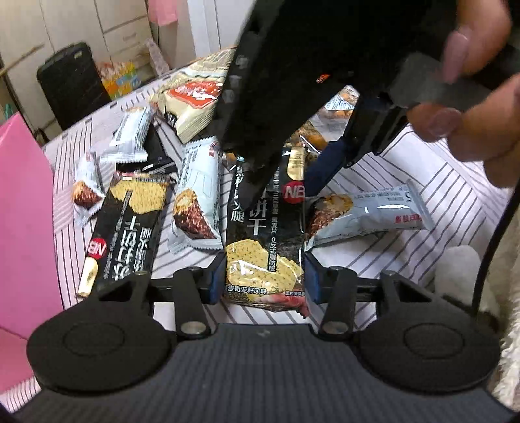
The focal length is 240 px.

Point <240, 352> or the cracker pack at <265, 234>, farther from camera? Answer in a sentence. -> Comparing how far point <240, 352> and the cracker pack at <265, 234> are from the camera, the farther is the cracker pack at <265, 234>.
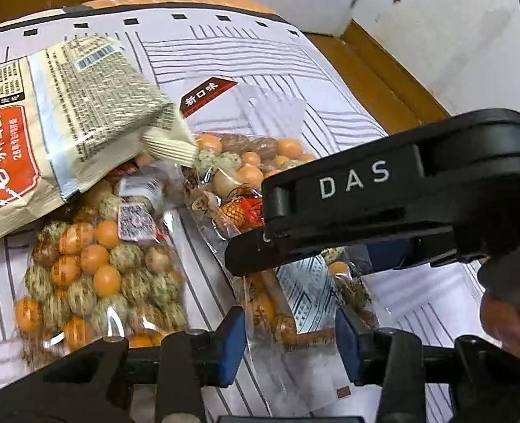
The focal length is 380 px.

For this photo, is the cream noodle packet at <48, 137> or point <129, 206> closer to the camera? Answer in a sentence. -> Comparing the cream noodle packet at <48, 137> and point <129, 206>, the smaller distance from the camera belongs to the cream noodle packet at <48, 137>.
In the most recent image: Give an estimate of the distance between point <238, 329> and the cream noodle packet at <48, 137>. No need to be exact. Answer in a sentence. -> The segment joining point <238, 329> and the cream noodle packet at <48, 137> has a length of 13 centimetres.
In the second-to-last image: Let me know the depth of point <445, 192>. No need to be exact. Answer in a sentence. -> Point <445, 192> appears at a camera distance of 18 centimetres.
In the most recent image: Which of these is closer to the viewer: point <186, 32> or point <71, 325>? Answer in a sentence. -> When point <186, 32> and point <71, 325> are compared by distance to the camera, the closer is point <71, 325>.
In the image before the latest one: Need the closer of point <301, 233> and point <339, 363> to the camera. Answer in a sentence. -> Weighing point <301, 233> against point <339, 363> for camera distance, the nearer is point <339, 363>.
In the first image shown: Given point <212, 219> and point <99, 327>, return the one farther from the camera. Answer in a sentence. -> Of the pair point <212, 219> and point <99, 327>, the one farther out is point <212, 219>.
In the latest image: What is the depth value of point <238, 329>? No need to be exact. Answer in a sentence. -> Measured from the camera, point <238, 329> is 13 centimetres away.
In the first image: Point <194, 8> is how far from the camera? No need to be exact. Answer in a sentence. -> Point <194, 8> has a depth from the camera of 88 centimetres.
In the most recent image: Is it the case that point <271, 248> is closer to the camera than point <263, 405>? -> Yes
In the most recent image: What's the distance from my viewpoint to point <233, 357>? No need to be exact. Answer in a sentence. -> The camera sees point <233, 357> at a depth of 11 centimetres.
